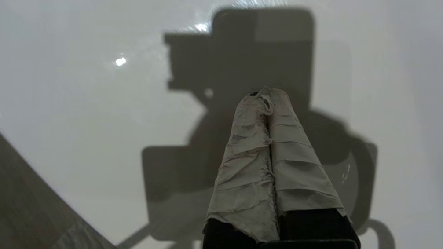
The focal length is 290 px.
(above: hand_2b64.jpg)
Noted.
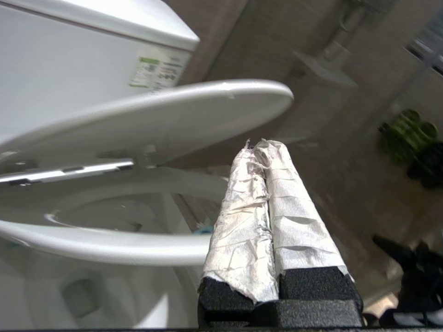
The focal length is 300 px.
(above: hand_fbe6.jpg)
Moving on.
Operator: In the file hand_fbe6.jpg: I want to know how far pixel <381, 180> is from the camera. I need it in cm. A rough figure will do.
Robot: About 139 centimetres.
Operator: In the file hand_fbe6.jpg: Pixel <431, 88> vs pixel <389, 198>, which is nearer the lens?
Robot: Pixel <431, 88>.
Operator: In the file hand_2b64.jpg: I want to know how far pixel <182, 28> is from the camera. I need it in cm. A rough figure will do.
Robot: About 14 centimetres.
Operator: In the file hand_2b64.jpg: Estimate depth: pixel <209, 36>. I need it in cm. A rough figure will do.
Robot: About 14 centimetres.
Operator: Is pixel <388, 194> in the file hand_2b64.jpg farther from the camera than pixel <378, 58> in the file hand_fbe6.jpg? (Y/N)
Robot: N.
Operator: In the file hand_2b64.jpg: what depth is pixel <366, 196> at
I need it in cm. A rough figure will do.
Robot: About 17 centimetres.
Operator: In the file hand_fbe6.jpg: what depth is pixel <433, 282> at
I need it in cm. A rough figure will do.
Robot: About 52 centimetres.
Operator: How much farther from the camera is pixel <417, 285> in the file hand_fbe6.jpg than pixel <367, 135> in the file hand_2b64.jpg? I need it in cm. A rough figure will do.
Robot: 38 centimetres.
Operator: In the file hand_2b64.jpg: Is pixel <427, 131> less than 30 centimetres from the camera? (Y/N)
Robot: Y.
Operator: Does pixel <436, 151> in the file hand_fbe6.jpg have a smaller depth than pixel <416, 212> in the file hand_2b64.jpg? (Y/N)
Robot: N.
